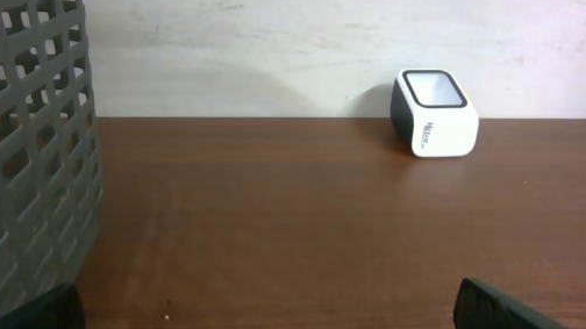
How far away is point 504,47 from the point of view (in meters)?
0.602

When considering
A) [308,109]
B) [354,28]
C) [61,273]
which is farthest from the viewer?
[308,109]

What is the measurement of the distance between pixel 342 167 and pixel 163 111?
31.6 cm

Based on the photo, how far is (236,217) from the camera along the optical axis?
397mm

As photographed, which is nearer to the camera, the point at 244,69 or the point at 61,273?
the point at 61,273

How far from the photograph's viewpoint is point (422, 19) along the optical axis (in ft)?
1.878

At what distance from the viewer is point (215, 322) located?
0.285 m

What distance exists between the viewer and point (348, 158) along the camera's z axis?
0.520m

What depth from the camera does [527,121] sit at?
2.160 feet

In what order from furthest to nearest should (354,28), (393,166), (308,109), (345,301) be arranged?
1. (308,109)
2. (354,28)
3. (393,166)
4. (345,301)

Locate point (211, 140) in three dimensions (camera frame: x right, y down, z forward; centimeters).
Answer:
(-12.1, -3.6, 55.1)

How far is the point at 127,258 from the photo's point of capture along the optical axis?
0.338 m

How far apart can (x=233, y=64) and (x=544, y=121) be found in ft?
1.747

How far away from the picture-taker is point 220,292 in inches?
12.26

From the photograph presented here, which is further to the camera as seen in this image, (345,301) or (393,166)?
(393,166)

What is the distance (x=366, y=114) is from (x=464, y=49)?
17.6cm

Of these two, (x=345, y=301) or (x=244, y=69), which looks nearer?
(x=345, y=301)

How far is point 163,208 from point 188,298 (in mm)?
131

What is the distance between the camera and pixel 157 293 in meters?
0.306

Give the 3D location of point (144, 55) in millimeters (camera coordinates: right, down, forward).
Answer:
(-228, -168, 568)

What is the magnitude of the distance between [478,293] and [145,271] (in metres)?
0.300

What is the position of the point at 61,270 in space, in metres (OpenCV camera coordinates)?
(-0.157, 0.072, 0.245)

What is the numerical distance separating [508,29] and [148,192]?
0.571 metres
